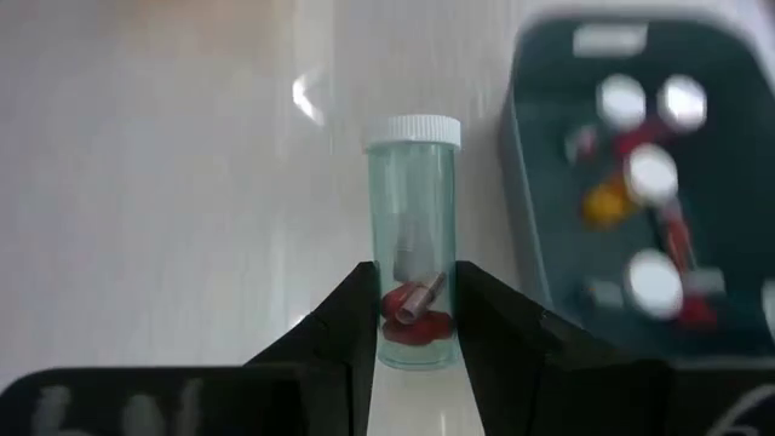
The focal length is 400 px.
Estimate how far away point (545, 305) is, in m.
0.20
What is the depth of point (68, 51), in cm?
29.1
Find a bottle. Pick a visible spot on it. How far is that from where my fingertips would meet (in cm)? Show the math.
Where the fingertips would meet: at (422, 284), depth ~ 10.9 cm
Bottle: at (413, 145), depth ~ 9.5 cm
Forward = object depth - fingertip depth = 9.5 - 10.9 = -1.4 cm
Right of the fingertips ~ -0.4 cm
Down from the fingertips ~ -3.6 cm
Total distance = sqrt(forward**2 + right**2 + down**2) = sqrt((-1.4)**2 + (-0.4)**2 + (-3.6)**2) = 3.9 cm
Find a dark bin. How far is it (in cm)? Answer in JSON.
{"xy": [724, 155], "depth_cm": 24.2}
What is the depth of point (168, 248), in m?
0.25
